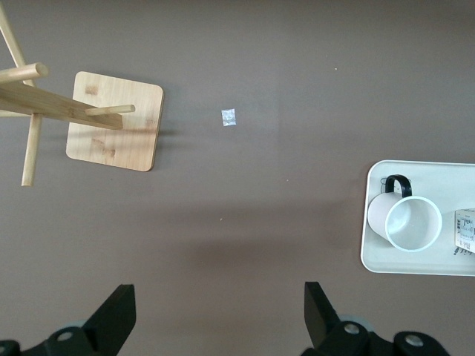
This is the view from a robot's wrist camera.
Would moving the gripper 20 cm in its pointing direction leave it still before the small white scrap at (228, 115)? Yes.
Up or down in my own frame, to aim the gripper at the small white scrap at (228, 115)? Up.
